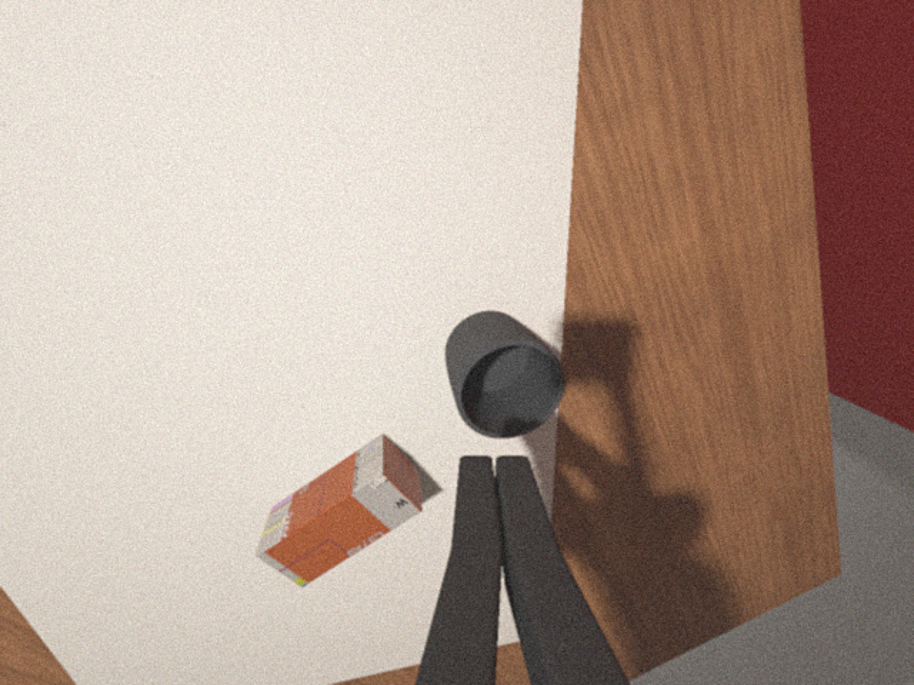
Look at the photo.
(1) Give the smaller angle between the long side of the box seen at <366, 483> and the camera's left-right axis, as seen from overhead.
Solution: ~33°
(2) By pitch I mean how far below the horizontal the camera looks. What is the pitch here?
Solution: ~65°
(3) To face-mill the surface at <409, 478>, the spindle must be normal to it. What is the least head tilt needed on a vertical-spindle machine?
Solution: ~90°
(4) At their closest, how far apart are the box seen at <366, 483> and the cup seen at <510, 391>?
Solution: ~2 in
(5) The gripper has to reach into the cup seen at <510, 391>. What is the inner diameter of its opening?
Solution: ~2 in
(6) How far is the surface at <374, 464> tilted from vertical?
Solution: ~0°
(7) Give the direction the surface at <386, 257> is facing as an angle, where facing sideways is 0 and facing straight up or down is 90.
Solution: ~90°
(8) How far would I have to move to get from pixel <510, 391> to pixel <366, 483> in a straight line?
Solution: ~3 in
